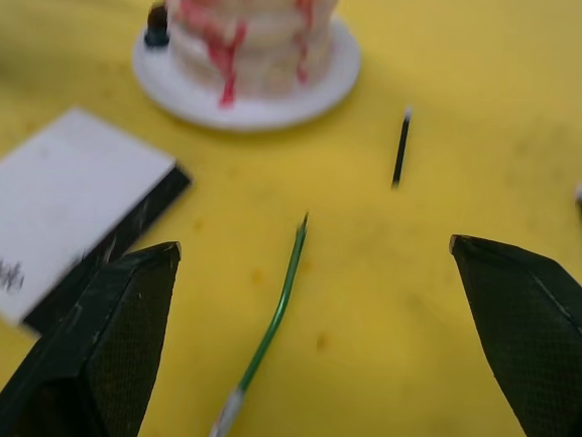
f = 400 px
Of the spot at (285, 139) and the spot at (131, 376), the camera is farther from the spot at (285, 139).
The depth of the spot at (140, 423) is 7.5 centimeters.
Seen from the camera, the spot at (561, 390) lies at a depth of 6.4 centimeters.
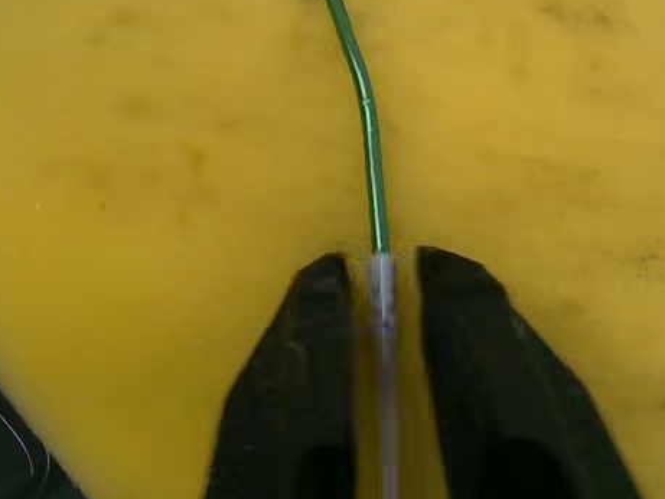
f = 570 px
Of the spot at (312, 355) and the spot at (194, 54), the camera is farther from the spot at (194, 54).
The depth of the spot at (286, 345) is 7.6 centimeters.
Seen from the camera, the spot at (564, 173) lies at a depth of 10.9 centimeters.
